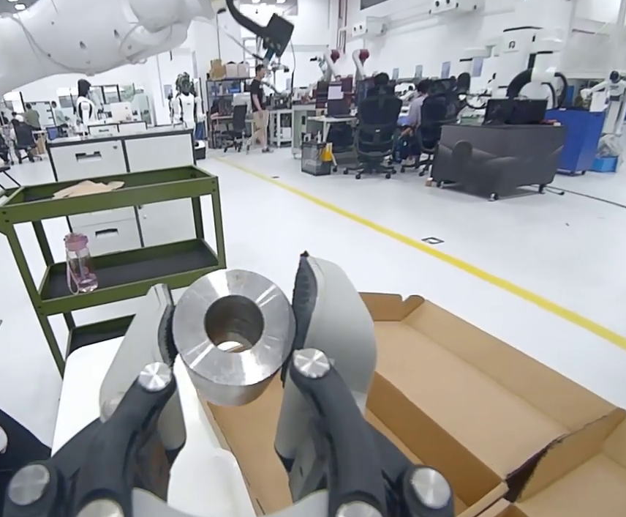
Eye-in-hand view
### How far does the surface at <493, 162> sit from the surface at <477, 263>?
150.1 cm

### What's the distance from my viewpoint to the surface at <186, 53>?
551.1 cm

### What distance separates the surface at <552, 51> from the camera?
325.3 cm

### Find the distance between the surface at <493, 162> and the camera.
332.1 cm

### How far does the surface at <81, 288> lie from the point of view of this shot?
108.8 cm

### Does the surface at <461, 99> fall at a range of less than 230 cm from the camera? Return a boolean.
False

